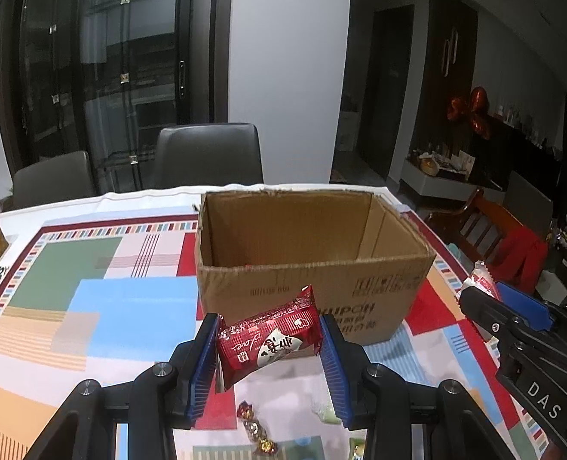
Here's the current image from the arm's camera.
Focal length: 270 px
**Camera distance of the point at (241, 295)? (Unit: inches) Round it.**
Around 8 in

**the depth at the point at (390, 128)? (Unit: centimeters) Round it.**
Around 267 cm

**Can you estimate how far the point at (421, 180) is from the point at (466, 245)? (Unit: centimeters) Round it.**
Around 159 cm

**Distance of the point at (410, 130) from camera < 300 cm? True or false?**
True

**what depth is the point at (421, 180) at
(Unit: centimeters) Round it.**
Around 213 cm

